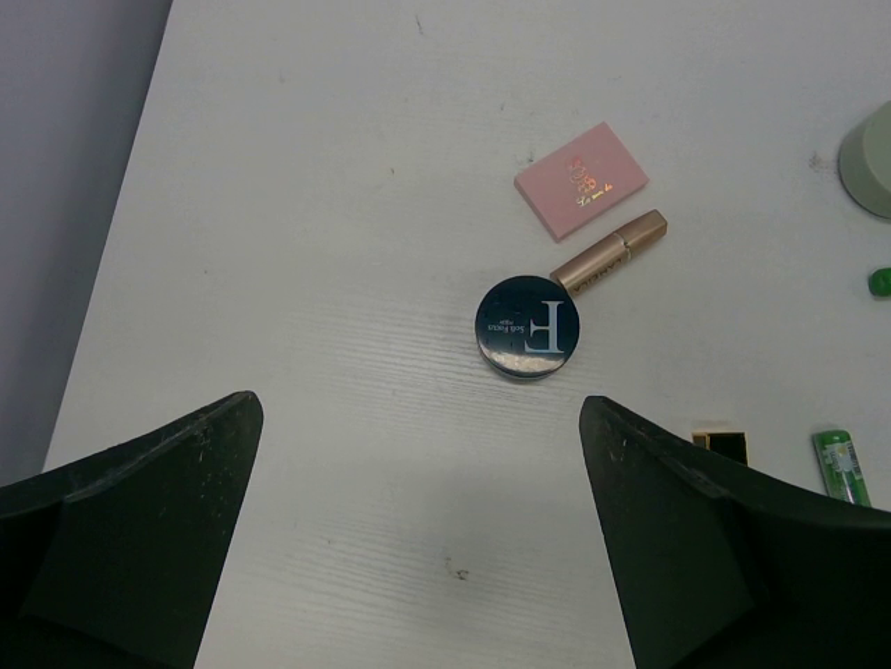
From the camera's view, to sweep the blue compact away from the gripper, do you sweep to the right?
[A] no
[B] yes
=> [B]
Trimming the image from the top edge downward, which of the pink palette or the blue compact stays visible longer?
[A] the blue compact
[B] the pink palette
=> [A]
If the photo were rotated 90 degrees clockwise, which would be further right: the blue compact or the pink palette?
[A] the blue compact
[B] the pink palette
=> [B]
